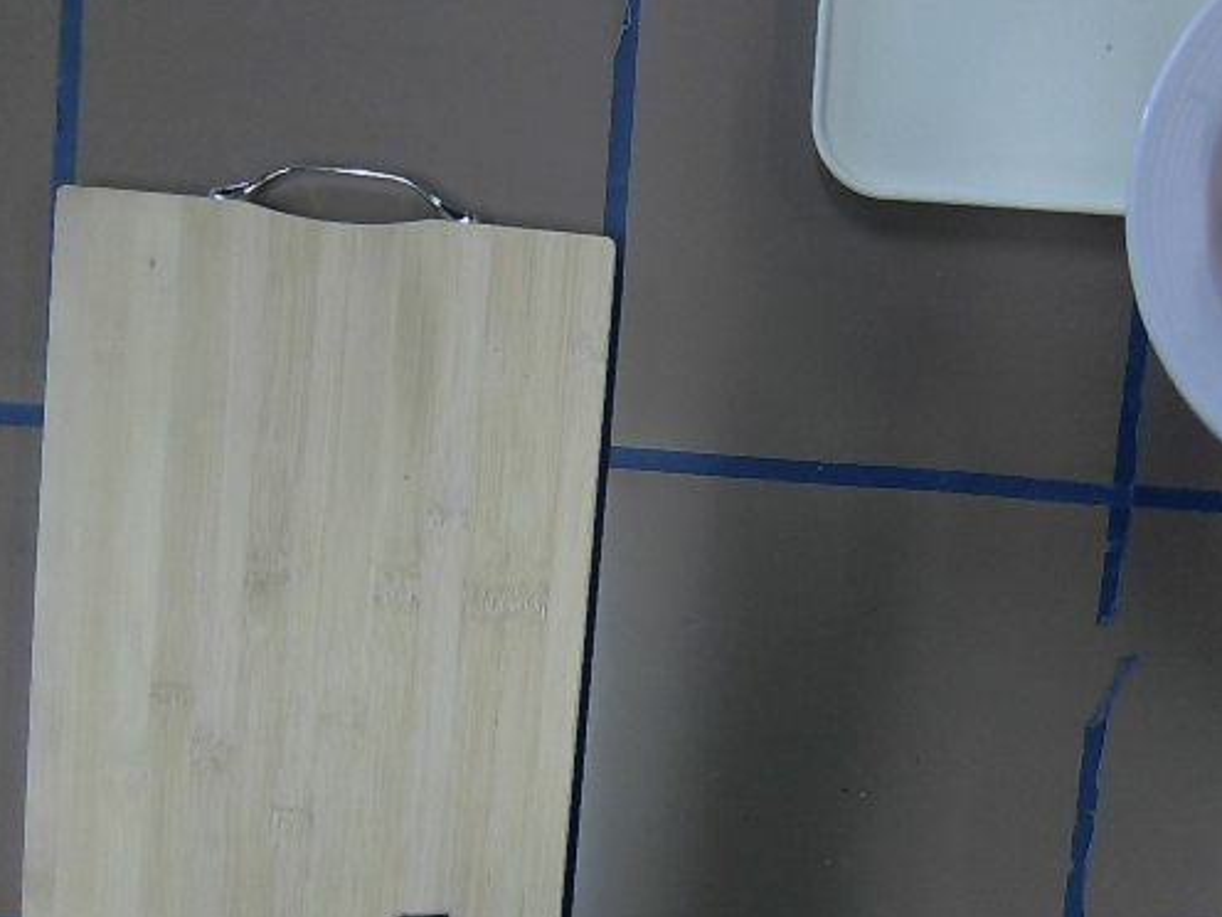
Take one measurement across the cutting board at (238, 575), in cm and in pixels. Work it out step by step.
Real size ≈ 24.5 cm
Edges: (37, 560), (588, 602)
Size in the image = √((588 − 37)² + (602 − 560)²) = 553 px
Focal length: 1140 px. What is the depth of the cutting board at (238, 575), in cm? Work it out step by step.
Depth = focal length × real size ÷ size in the image = 1140 × 24.5 ÷ 553 = 50.5 cm
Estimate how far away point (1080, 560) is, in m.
0.523
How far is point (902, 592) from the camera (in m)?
0.524
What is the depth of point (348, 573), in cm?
50.6
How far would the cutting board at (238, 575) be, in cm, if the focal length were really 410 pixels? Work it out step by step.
Depth = focal length × real size ÷ size in the image = 410 × 24.5 ÷ 553 = 18.2 cm
